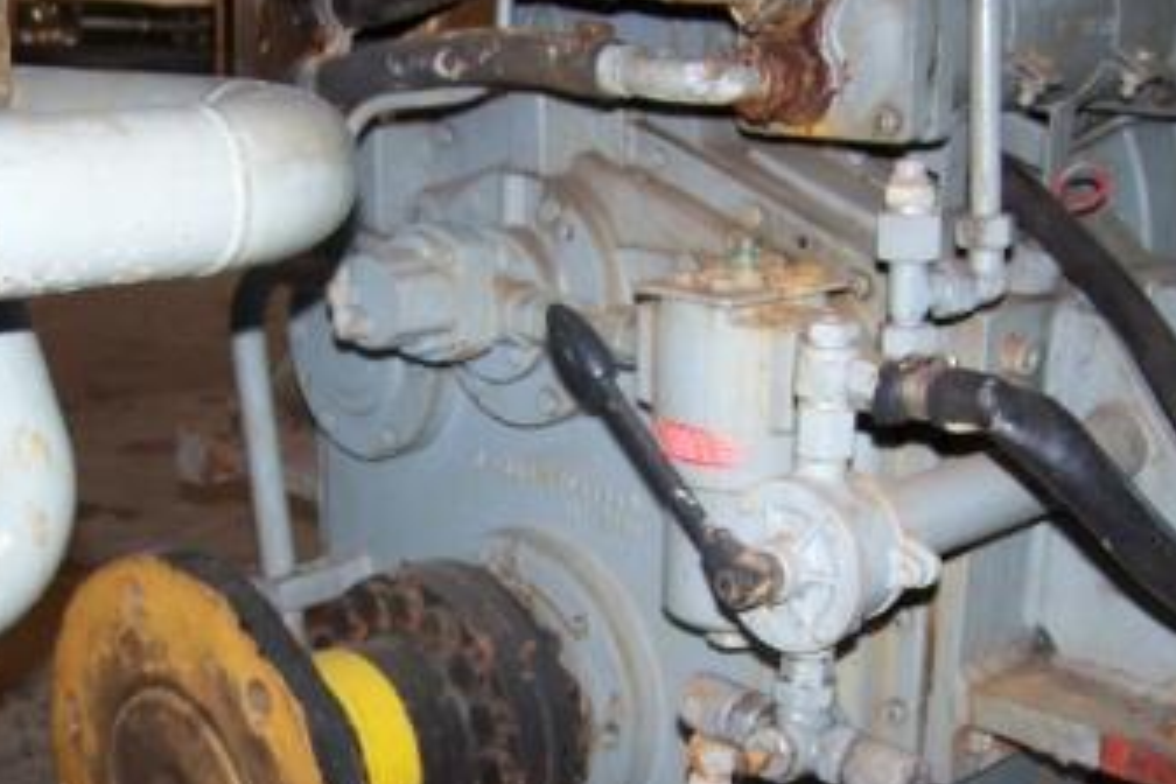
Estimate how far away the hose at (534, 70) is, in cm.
122.1
